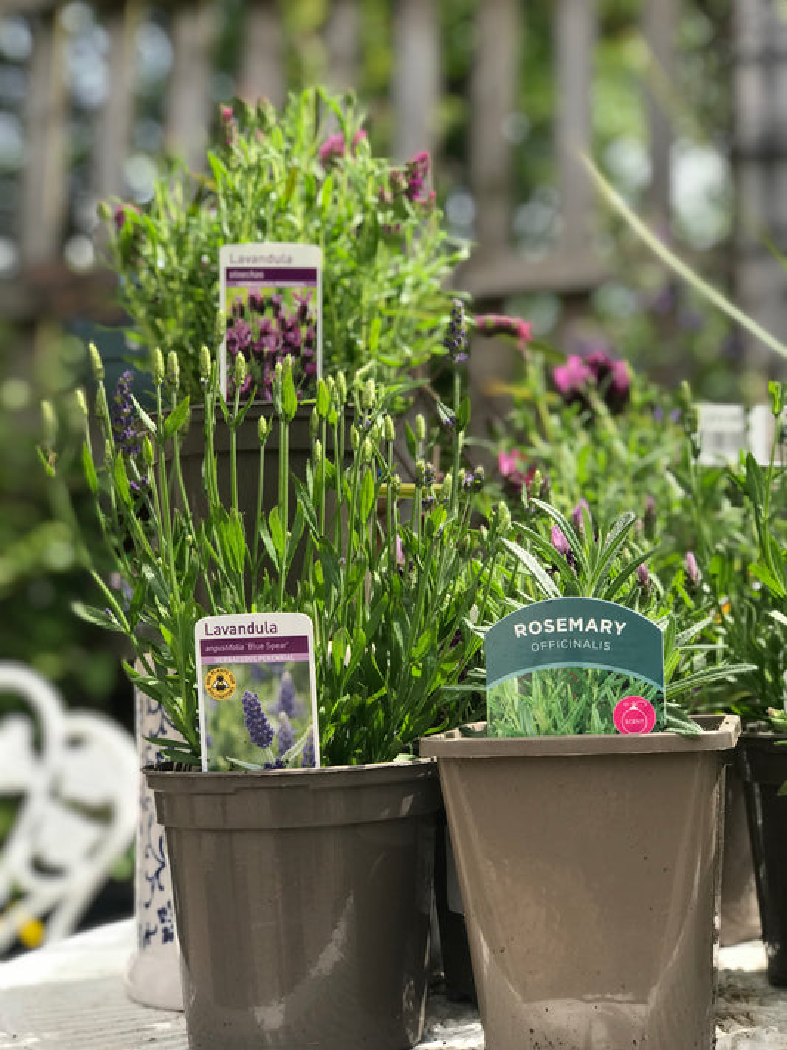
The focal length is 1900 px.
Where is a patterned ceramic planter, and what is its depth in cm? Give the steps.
Location: (152, 882)
Edges: (138, 690), (155, 1006)
Size in the image = sqrt((155 - 138)**2 + (1006 - 690)**2) = 316 px
True size ~ 15.3 cm
Distance from the camera = focal length * true size / size in the image = 1900 * 15.3 / 316 = 92.0 cm
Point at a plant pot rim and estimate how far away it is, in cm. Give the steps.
Location: (586, 742)
Edges: (421, 750), (737, 736)
Size in the image = sqrt((737 - 421)**2 + (750 - 736)**2) = 316 px
True size ~ 12.0 cm
Distance from the camera = focal length * true size / size in the image = 1900 * 12.0 / 316 = 72.2 cm
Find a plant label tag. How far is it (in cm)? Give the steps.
Location: (575, 671)
Edges: (486, 674), (663, 668)
Size in the image = sqrt((663 - 486)**2 + (674 - 668)**2) = 177 px
True size ~ 6.9 cm
Distance from the camera = focal length * true size / size in the image = 1900 * 6.9 / 177 = 74.1 cm
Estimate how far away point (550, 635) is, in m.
0.740
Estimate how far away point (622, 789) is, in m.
0.726
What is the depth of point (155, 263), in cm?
92.7
